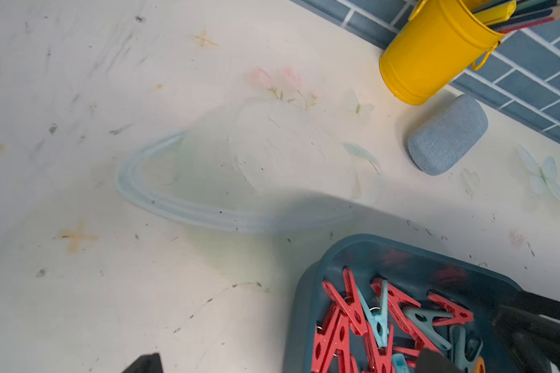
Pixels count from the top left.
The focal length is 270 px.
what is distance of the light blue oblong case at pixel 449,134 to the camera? Approx. 33.8 cm.
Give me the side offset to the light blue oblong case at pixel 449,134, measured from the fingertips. Right by 20.0 cm.
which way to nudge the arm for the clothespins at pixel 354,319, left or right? Right.
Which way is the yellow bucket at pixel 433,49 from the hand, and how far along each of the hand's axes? Right by 16.7 cm / up by 9.3 cm / forward by 29.1 cm.
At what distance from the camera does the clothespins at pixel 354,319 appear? Approx. 25.0 cm.
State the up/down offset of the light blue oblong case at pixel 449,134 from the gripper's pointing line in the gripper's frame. Up by 0.4 cm.
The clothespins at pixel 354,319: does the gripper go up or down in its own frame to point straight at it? Down.
